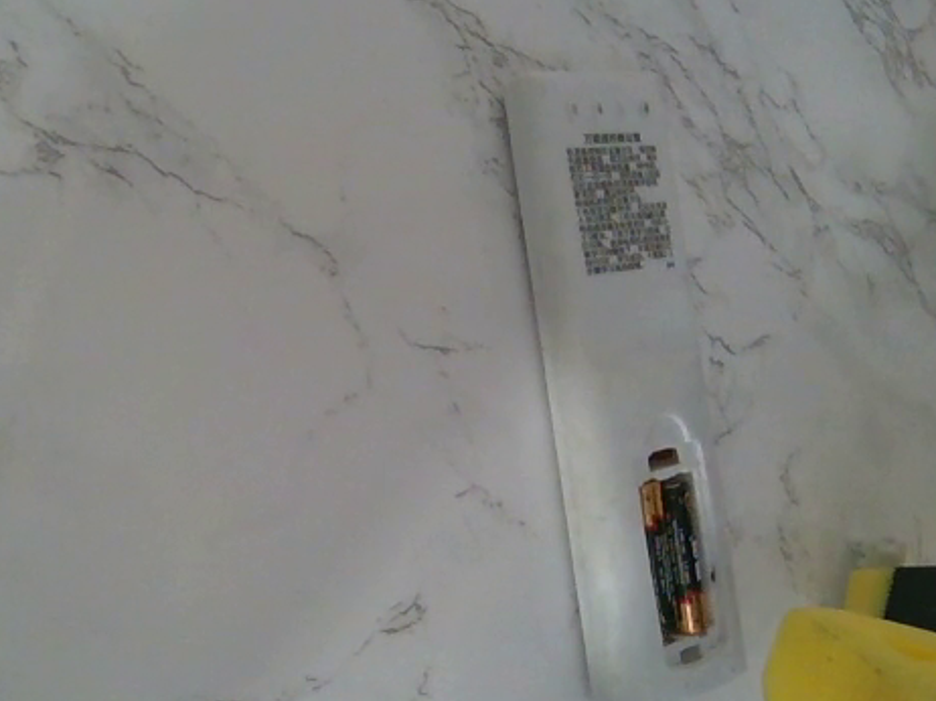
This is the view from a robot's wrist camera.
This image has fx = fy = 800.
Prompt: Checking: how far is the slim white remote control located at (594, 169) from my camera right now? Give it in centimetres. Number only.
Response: 21.3

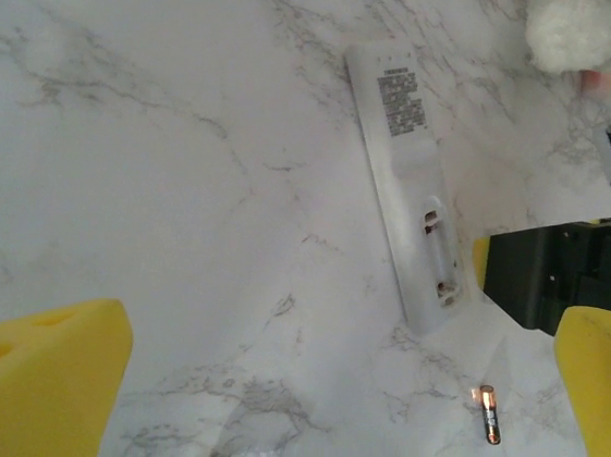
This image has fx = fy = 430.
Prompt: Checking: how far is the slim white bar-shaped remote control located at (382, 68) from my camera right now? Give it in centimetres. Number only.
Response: 24.3

